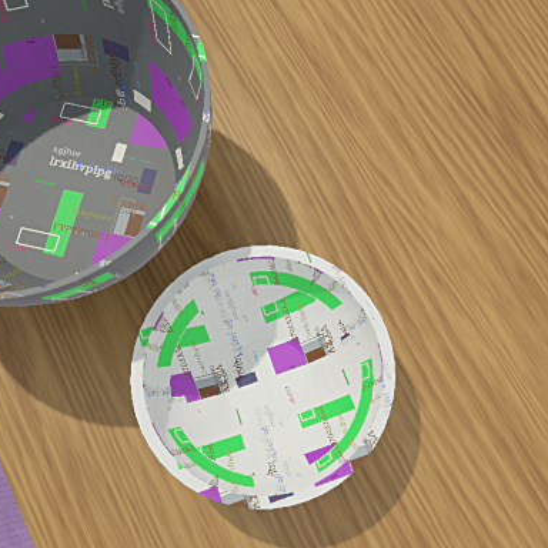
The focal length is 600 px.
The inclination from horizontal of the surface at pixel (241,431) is 29°.
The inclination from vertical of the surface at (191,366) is 53°.
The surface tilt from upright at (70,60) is 27°.
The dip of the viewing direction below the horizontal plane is 73°.
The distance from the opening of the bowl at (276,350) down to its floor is 3.6 cm.
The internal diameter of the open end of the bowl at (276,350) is 9.7 cm.
